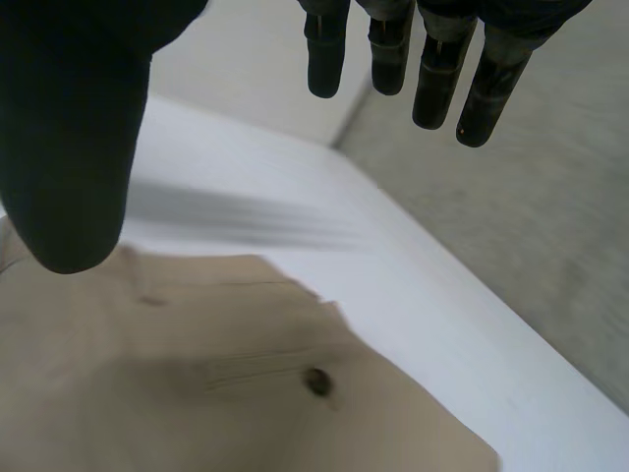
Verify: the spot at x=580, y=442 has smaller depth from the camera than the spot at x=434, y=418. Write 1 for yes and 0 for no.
0
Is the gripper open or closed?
The gripper is open, with its fingers spread apart from the thumb.
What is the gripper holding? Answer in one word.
Nothing
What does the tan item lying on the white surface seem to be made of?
It seems to be made of fabric.
